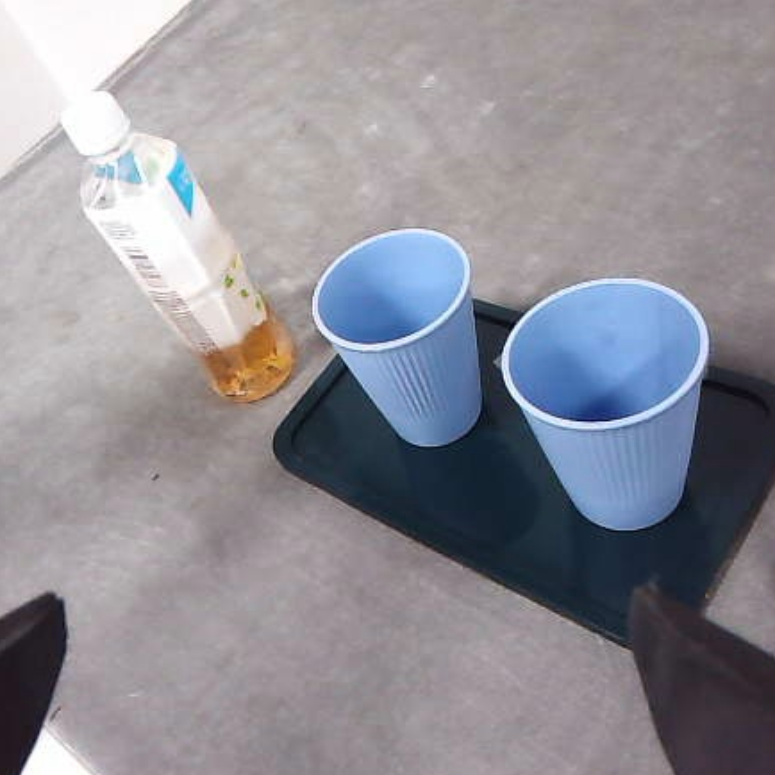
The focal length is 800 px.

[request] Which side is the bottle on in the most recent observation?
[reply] Left.
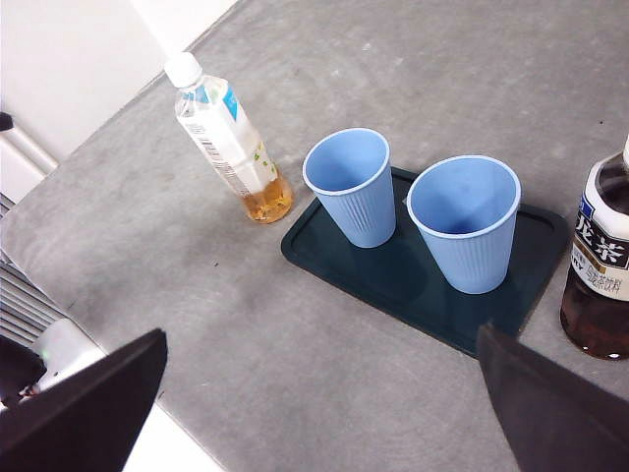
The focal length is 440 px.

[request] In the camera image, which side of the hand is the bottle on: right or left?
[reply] Left.
